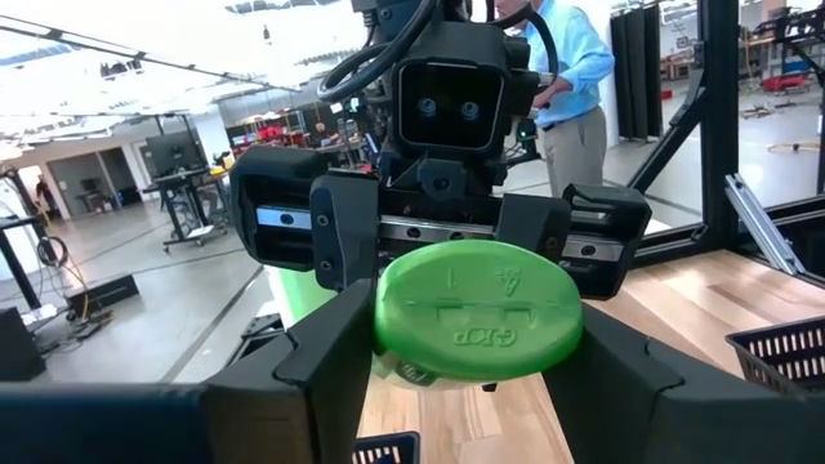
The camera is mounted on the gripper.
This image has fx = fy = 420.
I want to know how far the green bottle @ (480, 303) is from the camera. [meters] approximately 0.078 m
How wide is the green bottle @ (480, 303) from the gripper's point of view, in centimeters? approximately 2.8 cm
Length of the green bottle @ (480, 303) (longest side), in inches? approximately 1.6 in
